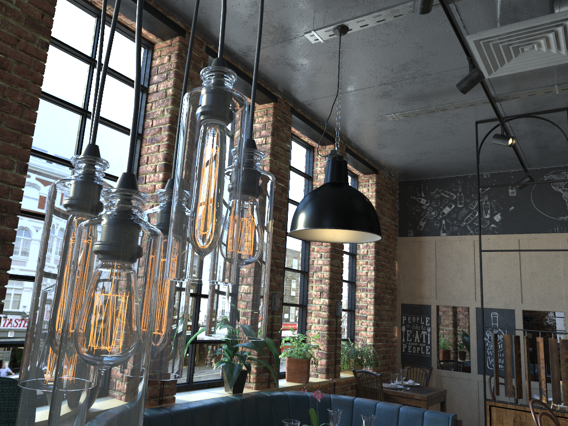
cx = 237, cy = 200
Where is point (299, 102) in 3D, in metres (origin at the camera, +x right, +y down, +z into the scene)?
(0.57, -0.90, 4.53)

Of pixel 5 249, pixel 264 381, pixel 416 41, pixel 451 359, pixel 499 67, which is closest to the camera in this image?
pixel 5 249

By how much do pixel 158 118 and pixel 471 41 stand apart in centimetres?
191

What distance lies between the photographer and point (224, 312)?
597 millimetres

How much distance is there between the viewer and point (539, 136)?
4.89m

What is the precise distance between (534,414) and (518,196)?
3.13m

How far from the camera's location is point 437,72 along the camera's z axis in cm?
381

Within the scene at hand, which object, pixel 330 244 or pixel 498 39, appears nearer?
pixel 498 39

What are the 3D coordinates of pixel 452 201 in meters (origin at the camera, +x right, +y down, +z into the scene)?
(2.79, 0.01, 6.33)

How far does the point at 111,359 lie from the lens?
1.28ft

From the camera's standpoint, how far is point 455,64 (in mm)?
3660

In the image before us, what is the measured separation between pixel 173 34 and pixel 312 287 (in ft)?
9.51

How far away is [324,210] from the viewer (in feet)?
8.55

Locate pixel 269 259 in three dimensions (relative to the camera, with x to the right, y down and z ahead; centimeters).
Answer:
(4, 8, 63)

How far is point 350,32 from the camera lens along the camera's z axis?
3.11 meters

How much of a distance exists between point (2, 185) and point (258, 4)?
1.91 metres

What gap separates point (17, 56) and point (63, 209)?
2162mm

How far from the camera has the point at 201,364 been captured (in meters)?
3.71

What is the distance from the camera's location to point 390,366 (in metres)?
6.09

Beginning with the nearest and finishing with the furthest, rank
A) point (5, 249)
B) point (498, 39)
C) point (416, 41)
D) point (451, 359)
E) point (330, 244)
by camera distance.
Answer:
point (5, 249) < point (498, 39) < point (416, 41) < point (330, 244) < point (451, 359)

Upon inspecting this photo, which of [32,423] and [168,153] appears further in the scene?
[168,153]

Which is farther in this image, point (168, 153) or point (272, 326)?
point (272, 326)

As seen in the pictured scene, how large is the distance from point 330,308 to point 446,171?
2.63 m
